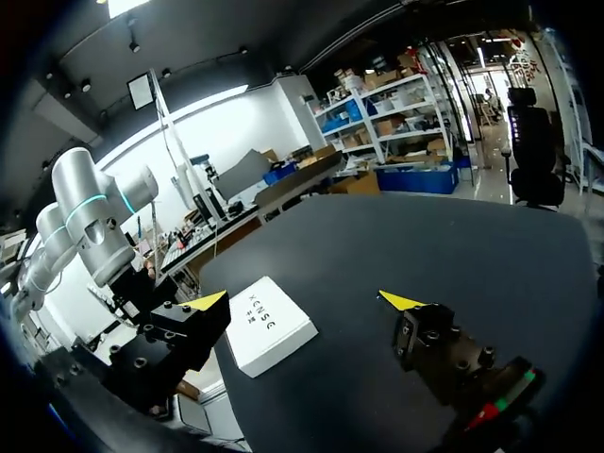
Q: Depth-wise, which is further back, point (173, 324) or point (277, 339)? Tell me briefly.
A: Between point (277, 339) and point (173, 324), the one that lies farther from the camera is point (277, 339).
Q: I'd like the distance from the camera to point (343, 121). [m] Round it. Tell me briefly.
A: The distance from the camera to point (343, 121) is 3.1 m.
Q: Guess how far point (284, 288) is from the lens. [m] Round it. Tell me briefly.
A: The range from the camera to point (284, 288) is 0.4 m.
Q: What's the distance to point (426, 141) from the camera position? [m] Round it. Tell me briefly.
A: Point (426, 141) is at a depth of 2.4 m.
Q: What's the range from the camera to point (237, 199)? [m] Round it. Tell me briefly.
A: The range from the camera to point (237, 199) is 2.8 m.
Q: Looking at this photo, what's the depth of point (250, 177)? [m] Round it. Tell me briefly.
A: From the lens, point (250, 177) is about 3.1 m away.
